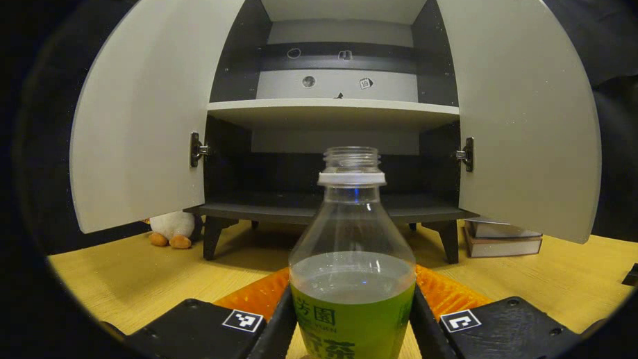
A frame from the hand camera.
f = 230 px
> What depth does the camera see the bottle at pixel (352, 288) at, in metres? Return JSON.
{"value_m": 0.086}
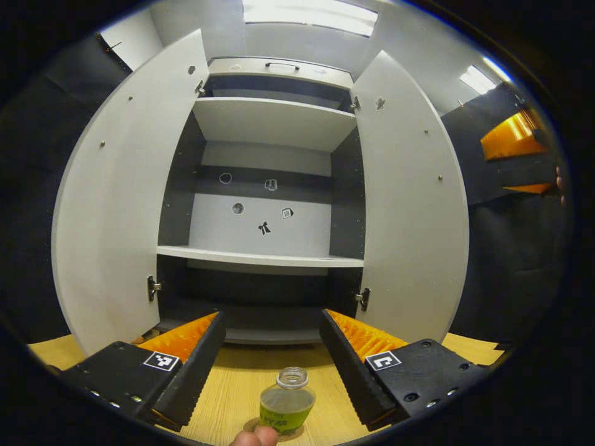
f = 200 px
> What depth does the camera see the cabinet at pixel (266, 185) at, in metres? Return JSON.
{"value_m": 0.650}
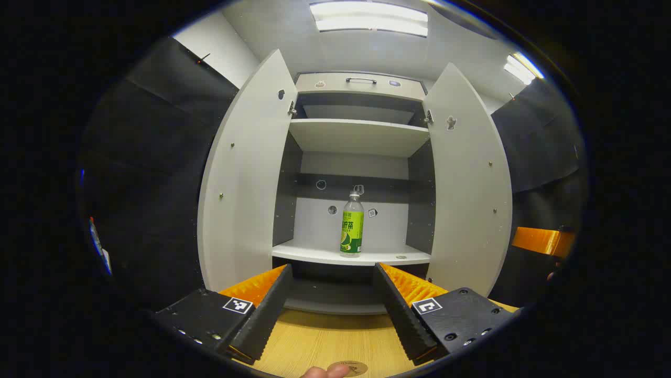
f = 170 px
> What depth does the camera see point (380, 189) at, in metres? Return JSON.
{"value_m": 0.682}
